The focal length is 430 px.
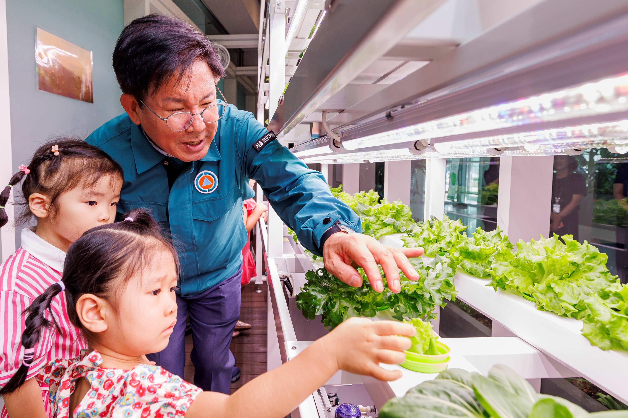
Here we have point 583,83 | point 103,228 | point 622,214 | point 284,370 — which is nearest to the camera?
point 583,83

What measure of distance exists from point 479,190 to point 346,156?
1.37 metres

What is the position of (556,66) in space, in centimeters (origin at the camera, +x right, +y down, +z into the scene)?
(21, -12, 37)

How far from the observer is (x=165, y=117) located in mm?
1504

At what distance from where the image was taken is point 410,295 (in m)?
1.41

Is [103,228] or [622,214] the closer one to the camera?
[103,228]

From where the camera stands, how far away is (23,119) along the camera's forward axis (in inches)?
131

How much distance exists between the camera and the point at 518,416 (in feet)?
1.65

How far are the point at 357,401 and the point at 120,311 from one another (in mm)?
1371

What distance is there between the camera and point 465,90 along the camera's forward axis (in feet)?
1.71

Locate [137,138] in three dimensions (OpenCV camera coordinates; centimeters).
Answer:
(-73, -29, 179)

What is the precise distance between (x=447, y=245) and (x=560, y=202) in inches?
34.7

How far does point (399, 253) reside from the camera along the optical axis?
45.3 inches

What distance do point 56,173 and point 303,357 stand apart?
1.21 meters

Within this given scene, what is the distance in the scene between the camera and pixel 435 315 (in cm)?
144

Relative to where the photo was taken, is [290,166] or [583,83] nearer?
[583,83]

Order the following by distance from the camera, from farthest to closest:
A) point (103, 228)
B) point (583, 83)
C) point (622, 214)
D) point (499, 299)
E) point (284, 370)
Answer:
1. point (622, 214)
2. point (499, 299)
3. point (103, 228)
4. point (284, 370)
5. point (583, 83)

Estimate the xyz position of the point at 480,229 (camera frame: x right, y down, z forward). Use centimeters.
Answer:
(79, 10, 203)

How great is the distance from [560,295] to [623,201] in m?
1.20

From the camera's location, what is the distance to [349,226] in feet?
4.62

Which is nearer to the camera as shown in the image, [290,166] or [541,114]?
[541,114]

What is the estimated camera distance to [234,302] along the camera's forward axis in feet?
7.20

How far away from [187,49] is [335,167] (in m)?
6.03
